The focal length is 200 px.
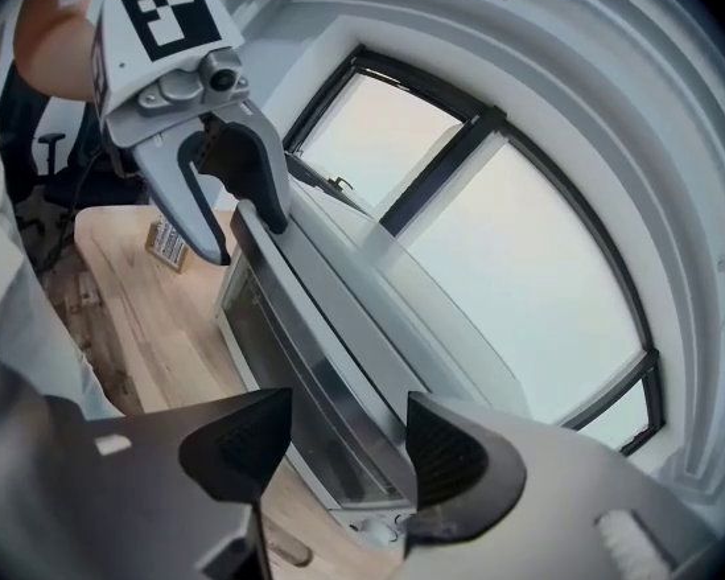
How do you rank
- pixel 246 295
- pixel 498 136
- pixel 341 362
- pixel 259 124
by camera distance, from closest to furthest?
pixel 341 362 → pixel 259 124 → pixel 246 295 → pixel 498 136

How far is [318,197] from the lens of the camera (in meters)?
0.209

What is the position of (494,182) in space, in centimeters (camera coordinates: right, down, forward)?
(65.8, -52.8, 82.7)

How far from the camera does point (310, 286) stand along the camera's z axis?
147 mm

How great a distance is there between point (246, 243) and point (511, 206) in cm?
113.7

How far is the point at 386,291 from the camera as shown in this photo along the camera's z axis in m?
0.134

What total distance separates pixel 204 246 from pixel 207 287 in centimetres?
30.5

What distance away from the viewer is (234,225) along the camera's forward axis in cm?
13.9

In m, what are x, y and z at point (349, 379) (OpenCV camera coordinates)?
(-0.006, 0.044, 0.092)

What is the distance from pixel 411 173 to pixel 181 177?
1087 mm

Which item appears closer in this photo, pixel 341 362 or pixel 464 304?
pixel 341 362

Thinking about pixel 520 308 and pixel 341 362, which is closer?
pixel 341 362

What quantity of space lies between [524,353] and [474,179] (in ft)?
3.162

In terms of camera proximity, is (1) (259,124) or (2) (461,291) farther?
(2) (461,291)

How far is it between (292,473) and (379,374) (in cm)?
24.4

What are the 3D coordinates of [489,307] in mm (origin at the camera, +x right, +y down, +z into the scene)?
(667, 87, 955)

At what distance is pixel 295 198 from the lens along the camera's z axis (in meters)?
0.170

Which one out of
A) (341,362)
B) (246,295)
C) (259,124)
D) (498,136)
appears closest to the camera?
(341,362)

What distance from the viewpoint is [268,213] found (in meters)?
0.145

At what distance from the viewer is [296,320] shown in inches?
4.58

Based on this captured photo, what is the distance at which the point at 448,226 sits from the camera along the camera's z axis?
3.139ft

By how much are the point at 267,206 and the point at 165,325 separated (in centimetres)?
27.2

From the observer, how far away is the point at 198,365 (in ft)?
0.748
